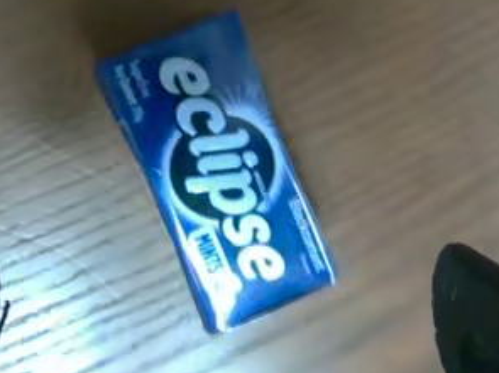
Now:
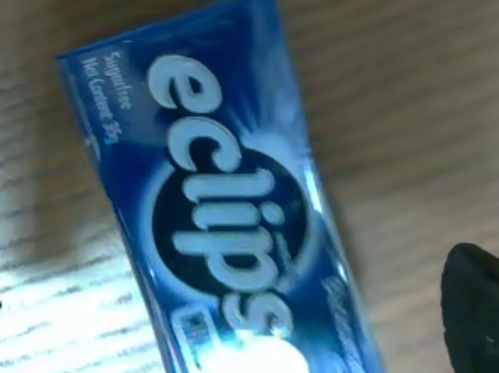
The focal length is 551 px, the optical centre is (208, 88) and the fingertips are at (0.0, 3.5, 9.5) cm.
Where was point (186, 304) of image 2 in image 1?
[198, 227]
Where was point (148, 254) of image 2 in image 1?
[168, 195]
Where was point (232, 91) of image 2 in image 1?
[216, 79]
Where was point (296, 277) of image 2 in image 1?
[270, 199]
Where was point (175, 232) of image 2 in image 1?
[186, 178]
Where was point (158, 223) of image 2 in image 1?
[173, 173]
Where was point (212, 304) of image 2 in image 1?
[215, 225]
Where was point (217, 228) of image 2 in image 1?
[214, 172]
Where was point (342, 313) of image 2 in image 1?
[303, 221]
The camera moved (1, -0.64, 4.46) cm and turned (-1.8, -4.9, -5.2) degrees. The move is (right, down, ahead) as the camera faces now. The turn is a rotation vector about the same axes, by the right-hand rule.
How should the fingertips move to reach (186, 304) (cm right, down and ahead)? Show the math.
In image 1: (198, 227)
Lens distortion: small
With the camera's turn undone = (198, 227) rotated by (1.8, 4.9, 5.2) degrees = (233, 210)
Disparity in y = 210 - 304 = -94 px
Pixels from centre = 210 - 88 = 122 px
Depth = (focal length × move down - pixels from centre × move ahead) / disparity = (551 × (-0.64) - 122 × 4.46) / (-94) = (-352.64 - 544.12) / (-94) = -896.76 / (-94) = 9.5 cm
Right of the camera = (x - centre x) × depth / focal length = (186 - 208) × 9.5 / 551 = -0.4 cm
Down from the camera = (y - centre y) × depth / focal length = (304 - 88) × 9.5 / 551 = 3.7 cm
Offset = (right, down, depth) - fingertips = (-0.4, 3.7, 9.5) - (0.0, 3.5, 9.5) = (-0.4, 0.2, 0.0) cm
Between the fingers? yes
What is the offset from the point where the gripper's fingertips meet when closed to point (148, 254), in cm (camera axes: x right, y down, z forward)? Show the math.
In image 1: (168, 195)
Lens distortion: small
With the camera's turn undone = (168, 195) rotated by (1.8, 4.9, 5.2) degrees = (207, 175)
Disparity in y = 175 - 254 = -79 px
Pixels from centre = 175 - 88 = 87 px
Depth = (focal length × move down - pixels from centre × move ahead) / disparity = (551 × (-0.64) - 87 × 4.46) / (-79) = (-352.64 - 388.02) / (-79) = -740.66 / (-79) = 9.4 cm
Right of the camera = (x - centre x) × depth / focal length = (148 - 208) × 9.4 / 551 = -1.0 cm
Down from the camera = (y - centre y) × depth / focal length = (254 - 88) × 9.4 / 551 = 2.8 cm
Offset = (right, down, depth) - fingertips = (-1.0, 2.8, 9.4) - (0.0, 3.5, 9.5) = (-1.0, -0.7, -0.1) cm
Between the fingers? yes
